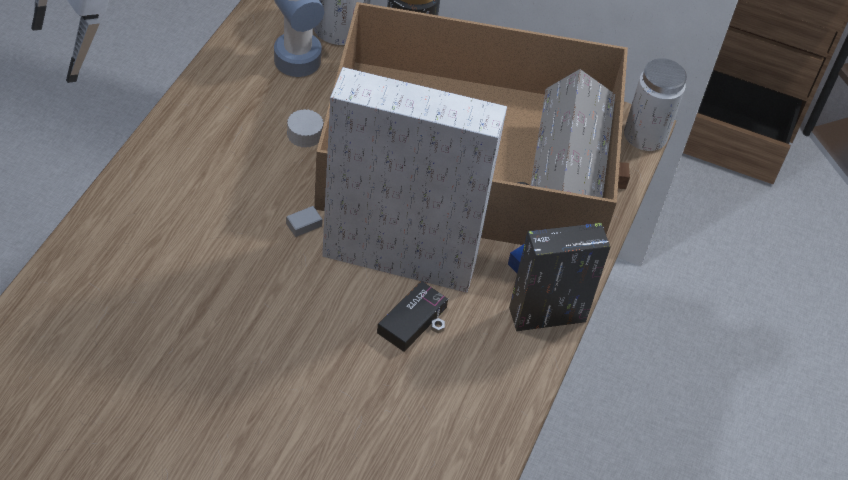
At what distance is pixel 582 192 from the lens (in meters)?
1.797

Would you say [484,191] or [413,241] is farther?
[413,241]

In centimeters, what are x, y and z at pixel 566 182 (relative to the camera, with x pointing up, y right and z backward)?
(7.7, 19.1, -178.3)

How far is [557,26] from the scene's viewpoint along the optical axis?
8.057ft

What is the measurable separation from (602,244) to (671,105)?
13.63 inches

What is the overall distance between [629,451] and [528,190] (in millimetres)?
968

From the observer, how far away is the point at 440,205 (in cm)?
165.5

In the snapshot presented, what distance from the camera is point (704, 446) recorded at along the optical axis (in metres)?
2.577

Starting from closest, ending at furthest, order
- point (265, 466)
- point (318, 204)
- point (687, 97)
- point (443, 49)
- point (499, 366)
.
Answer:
point (265, 466) < point (499, 366) < point (318, 204) < point (443, 49) < point (687, 97)

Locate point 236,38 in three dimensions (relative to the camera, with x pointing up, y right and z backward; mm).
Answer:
(309, -288, -2039)

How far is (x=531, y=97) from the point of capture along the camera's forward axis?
2.014m

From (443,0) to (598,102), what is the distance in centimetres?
72.2

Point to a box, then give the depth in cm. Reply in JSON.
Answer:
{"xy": [412, 316], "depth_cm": 171.9}

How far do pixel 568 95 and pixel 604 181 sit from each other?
0.448 feet

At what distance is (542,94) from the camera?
2020 mm

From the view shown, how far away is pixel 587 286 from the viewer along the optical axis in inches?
66.84

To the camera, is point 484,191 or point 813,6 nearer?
point 484,191

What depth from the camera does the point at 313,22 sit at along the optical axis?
1928 millimetres

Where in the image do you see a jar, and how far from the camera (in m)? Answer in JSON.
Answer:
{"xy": [655, 104], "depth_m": 1.888}
